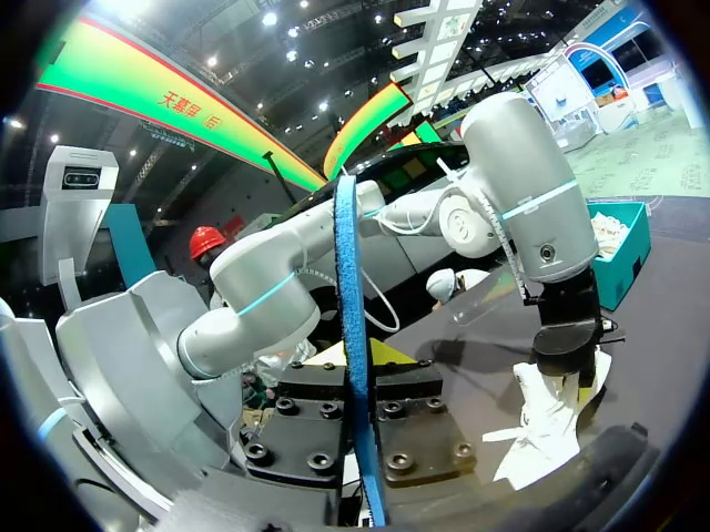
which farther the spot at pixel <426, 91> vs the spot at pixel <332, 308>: The spot at pixel <426, 91>
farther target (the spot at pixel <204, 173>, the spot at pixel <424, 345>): The spot at pixel <204, 173>
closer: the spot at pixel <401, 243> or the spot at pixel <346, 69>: The spot at pixel <401, 243>
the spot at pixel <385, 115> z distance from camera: 19.8 ft
